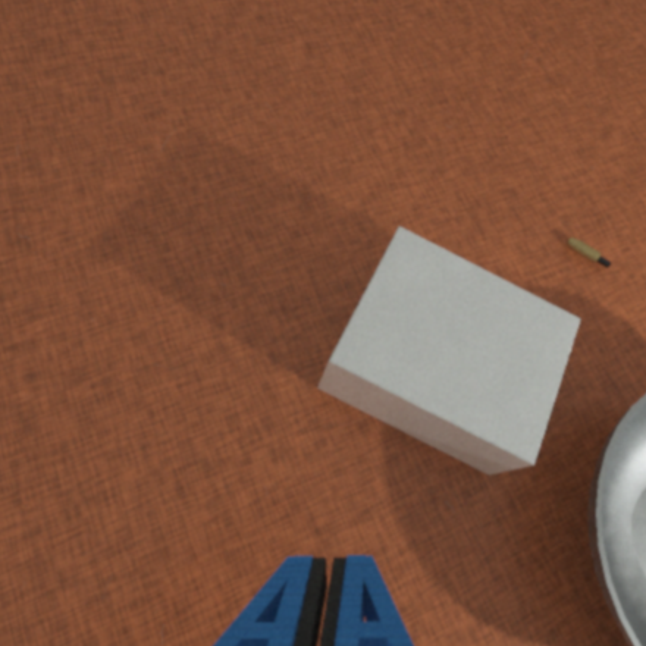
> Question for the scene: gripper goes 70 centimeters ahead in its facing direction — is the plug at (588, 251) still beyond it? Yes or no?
no
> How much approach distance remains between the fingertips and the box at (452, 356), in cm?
22.1 centimeters
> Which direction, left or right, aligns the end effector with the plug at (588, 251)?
right
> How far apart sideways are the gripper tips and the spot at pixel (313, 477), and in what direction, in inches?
1.4 inches to the left
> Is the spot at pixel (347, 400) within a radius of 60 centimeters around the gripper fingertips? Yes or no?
yes
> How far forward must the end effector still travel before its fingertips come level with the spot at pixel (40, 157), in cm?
29.9 centimeters
